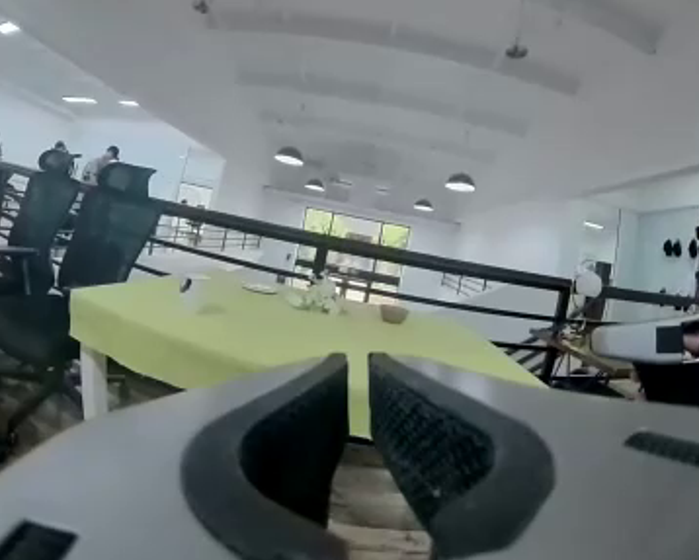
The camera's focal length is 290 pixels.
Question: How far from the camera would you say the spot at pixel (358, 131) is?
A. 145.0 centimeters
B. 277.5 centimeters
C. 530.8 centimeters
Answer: C. 530.8 centimeters

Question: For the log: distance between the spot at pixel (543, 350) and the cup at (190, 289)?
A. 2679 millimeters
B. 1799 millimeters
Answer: B. 1799 millimeters

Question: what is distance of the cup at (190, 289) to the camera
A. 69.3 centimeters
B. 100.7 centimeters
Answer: A. 69.3 centimeters

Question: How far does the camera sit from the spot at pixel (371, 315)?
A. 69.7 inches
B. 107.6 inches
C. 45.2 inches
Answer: C. 45.2 inches

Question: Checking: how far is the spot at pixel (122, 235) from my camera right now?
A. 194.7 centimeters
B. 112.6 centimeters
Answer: B. 112.6 centimeters

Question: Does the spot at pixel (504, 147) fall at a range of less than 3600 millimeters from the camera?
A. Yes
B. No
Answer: B. No

